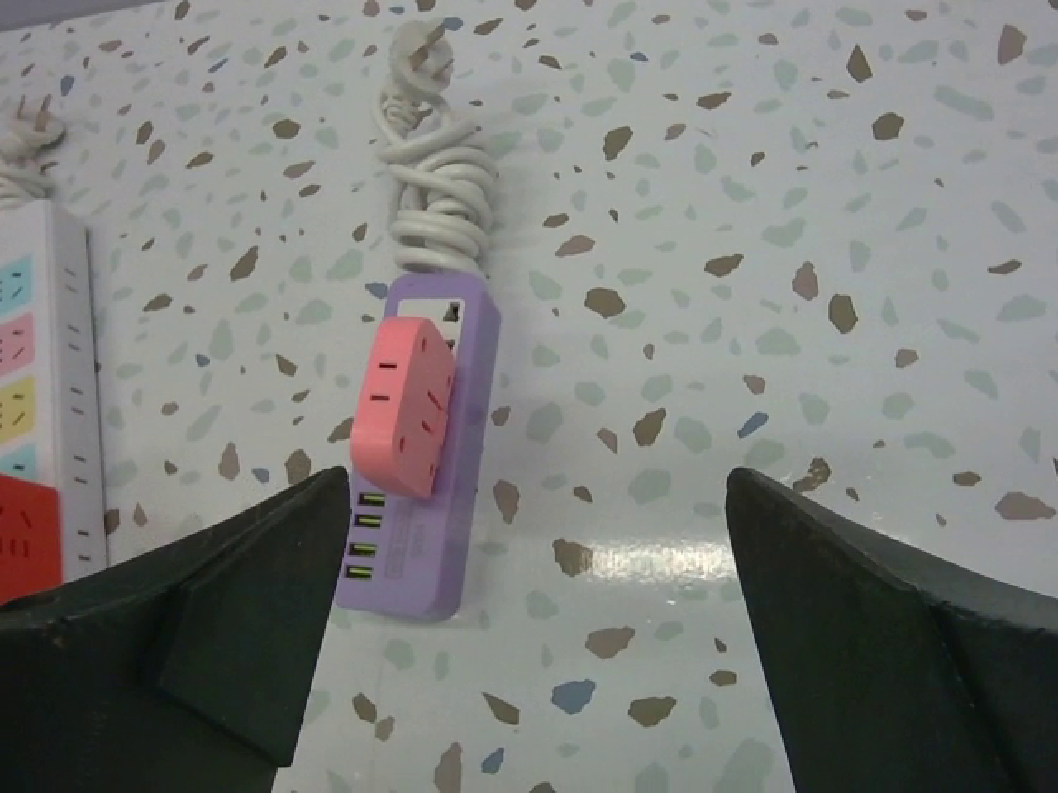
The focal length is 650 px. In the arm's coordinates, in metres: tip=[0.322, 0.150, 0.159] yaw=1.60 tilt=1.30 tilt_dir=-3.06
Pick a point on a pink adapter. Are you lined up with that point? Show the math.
Pink adapter: pixel (402, 412)
Going straight down, the gripper lands at: (611, 582)
Offset right in the image ≈ -0.062 m
Offset up in the image ≈ 0.049 m
Image right, in the arm's axes = (cos(yaw), sin(yaw)) = (cos(1.60), sin(1.60)) = (-0.029, 1.000)
Image up, in the arm's axes = (-sin(yaw), cos(yaw)) = (-1.000, -0.029)
Move = offset right × image right + offset up × image up = -0.062 × (-0.029, 1.000) + 0.049 × (-1.000, -0.029) = (-0.047, -0.063) m
Goal = tip + move = (0.322, 0.150) + (-0.047, -0.063) = (0.275, 0.087) m
Distance to move = √((-0.047)² + (-0.063)²) = 0.079 m
Lined up (within 0.02 m)? 0.079 ≥ 0.02, so no
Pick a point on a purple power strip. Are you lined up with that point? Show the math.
Purple power strip: pixel (420, 541)
Going straight down, the gripper lands at: (611, 582)
Offset right in the image ≈ -0.076 m
Offset up in the image ≈ 0.015 m
Image right, in the arm's axes = (cos(yaw), sin(yaw)) = (cos(1.60), sin(1.60)) = (-0.029, 1.000)
Image up, in the arm's axes = (-sin(yaw), cos(yaw)) = (-1.000, -0.029)
Move = offset right × image right + offset up × image up = -0.076 × (-0.029, 1.000) + 0.015 × (-1.000, -0.029) = (-0.013, -0.076) m
Goal = tip + move = (0.322, 0.150) + (-0.013, -0.076) = (0.309, 0.074) m
Distance to move = √((-0.013)² + (-0.076)²) = 0.077 m
Lined up (within 0.02 m)? 0.077 ≥ 0.02, so no
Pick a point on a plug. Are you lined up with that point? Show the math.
Plug: pixel (420, 53)
Going straight down, the gripper lands at: (611, 582)
Offset right in the image ≈ -0.073 m
Offset up in the image ≈ 0.245 m
Image right, in the arm's axes = (cos(yaw), sin(yaw)) = (cos(1.60), sin(1.60)) = (-0.029, 1.000)
Image up, in the arm's axes = (-sin(yaw), cos(yaw)) = (-1.000, -0.029)
Move = offset right × image right + offset up × image up = -0.073 × (-0.029, 1.000) + 0.245 × (-1.000, -0.029) = (-0.243, -0.080) m
Goal = tip + move = (0.322, 0.150) + (-0.243, -0.080) = (0.079, 0.070) m
Distance to move = √((-0.243)² + (-0.080)²) = 0.256 m
Lined up (within 0.02 m)? 0.256 ≥ 0.02, so no
